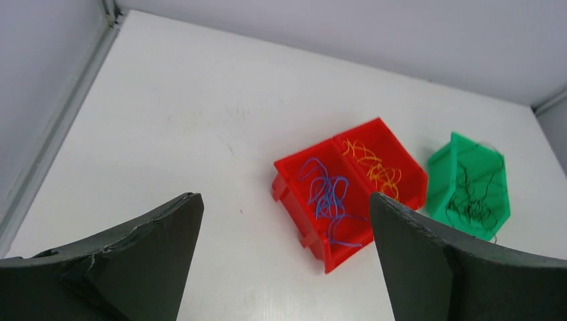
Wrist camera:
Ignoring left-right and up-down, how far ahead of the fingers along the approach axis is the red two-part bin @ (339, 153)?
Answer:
9.6 inches
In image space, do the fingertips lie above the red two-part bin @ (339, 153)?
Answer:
no
